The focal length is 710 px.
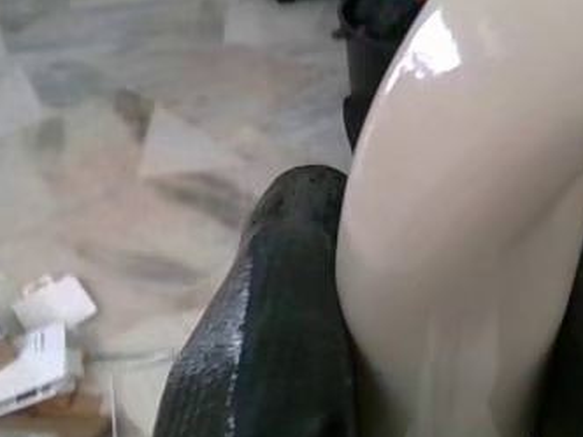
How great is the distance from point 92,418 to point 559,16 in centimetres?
98.3

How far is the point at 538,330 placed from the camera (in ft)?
0.222

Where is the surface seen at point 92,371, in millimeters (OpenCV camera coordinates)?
(-286, 221, 1055)

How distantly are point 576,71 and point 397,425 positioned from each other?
0.047 m

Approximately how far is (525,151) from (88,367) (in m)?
1.046

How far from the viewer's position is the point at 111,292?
1169 millimetres

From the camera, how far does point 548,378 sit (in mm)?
70

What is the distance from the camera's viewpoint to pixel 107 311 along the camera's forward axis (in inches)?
44.88

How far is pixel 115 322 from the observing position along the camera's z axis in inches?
44.11

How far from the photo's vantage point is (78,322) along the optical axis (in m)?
1.112

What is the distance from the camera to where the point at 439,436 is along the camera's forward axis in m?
0.072

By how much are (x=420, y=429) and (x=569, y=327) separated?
18 millimetres

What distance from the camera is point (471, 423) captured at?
2.80 inches

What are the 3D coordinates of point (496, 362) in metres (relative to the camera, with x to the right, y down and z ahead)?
(0.020, 0.014, 0.067)

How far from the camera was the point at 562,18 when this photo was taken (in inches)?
3.24

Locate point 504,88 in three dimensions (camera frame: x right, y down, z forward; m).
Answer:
(0.027, -0.017, 0.089)
